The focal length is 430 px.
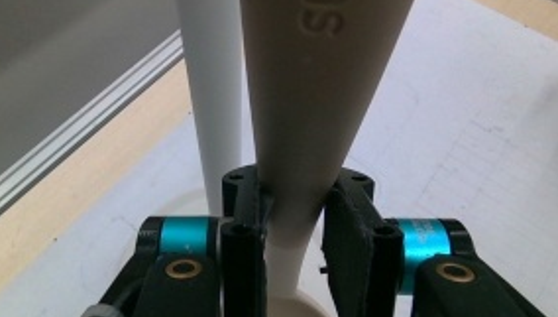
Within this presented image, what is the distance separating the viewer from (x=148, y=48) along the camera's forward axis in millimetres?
1391

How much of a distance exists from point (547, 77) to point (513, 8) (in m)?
0.133

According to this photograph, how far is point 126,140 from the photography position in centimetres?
48.0

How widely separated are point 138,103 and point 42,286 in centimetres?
23.3

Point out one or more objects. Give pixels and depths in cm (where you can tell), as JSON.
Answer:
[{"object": "pole", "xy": [205, 63], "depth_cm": 13.4}, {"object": "spoon", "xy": [327, 54]}]

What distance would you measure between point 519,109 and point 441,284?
21.38 inches

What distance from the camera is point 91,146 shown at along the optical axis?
475 mm

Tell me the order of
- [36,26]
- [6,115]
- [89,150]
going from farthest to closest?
1. [36,26]
2. [6,115]
3. [89,150]

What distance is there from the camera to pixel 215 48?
129 millimetres

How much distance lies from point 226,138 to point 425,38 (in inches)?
19.24

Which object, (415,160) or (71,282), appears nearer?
(71,282)

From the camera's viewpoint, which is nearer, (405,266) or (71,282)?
(405,266)

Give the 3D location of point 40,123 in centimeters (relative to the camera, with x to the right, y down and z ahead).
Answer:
(-70.6, -10.5, 122.3)

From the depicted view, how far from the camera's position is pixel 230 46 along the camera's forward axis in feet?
0.430

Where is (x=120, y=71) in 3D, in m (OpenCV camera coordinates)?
(-0.501, -0.273, 1.335)

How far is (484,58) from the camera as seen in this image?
22.58 inches

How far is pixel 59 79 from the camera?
1302 millimetres

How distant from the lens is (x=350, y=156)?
0.482 meters
